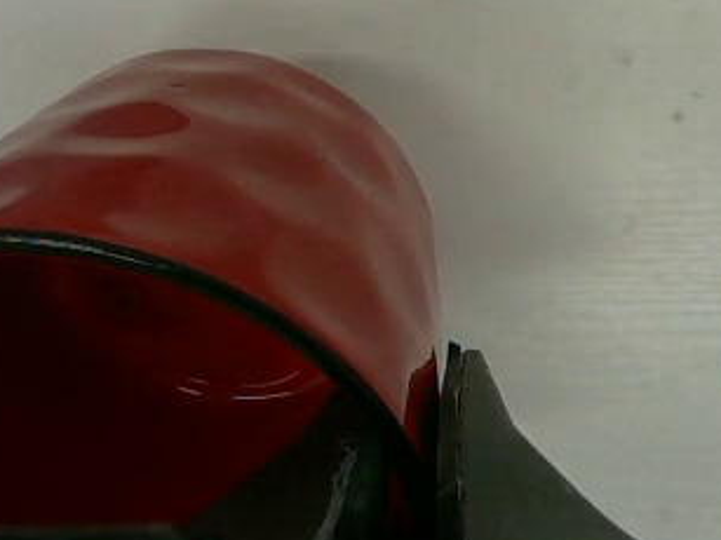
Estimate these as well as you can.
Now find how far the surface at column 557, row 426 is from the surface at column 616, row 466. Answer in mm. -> about 19 mm
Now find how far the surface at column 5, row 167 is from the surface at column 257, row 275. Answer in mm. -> about 36 mm
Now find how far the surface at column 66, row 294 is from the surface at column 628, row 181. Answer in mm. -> about 124 mm
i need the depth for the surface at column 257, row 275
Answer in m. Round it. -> about 0.10 m
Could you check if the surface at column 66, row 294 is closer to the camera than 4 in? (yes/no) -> no
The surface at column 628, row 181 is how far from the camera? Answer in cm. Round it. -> about 21 cm
